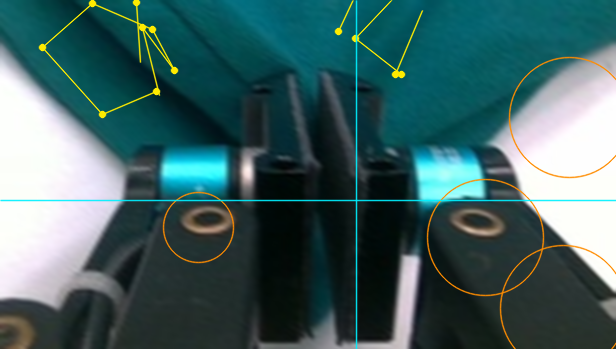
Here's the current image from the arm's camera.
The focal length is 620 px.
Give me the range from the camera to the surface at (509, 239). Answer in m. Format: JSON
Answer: {"estimate_m": 0.073}
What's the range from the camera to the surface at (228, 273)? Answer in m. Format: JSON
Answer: {"estimate_m": 0.065}
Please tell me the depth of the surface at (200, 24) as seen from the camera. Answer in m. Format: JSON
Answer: {"estimate_m": 0.118}
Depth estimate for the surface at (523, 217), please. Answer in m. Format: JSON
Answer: {"estimate_m": 0.079}
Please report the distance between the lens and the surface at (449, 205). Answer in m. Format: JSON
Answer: {"estimate_m": 0.079}
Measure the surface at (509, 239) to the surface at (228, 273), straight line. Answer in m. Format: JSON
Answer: {"estimate_m": 0.032}
